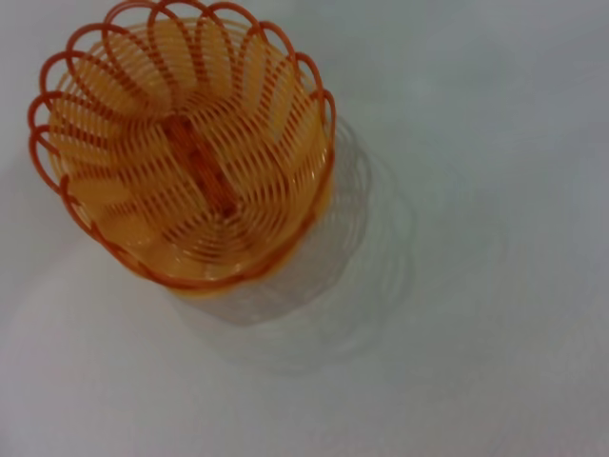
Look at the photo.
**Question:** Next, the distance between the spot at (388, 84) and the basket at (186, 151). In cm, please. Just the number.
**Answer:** 13.0

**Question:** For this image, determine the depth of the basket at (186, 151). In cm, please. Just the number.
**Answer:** 31.2

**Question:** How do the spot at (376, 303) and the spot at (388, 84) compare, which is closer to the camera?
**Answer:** spot at (376, 303)

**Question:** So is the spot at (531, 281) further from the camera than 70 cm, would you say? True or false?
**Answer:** false

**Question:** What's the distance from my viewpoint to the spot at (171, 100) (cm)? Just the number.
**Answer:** 33.2

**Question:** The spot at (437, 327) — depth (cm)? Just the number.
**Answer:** 26.9

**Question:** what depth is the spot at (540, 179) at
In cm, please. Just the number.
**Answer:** 30.6

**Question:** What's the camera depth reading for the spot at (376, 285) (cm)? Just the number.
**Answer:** 28.3

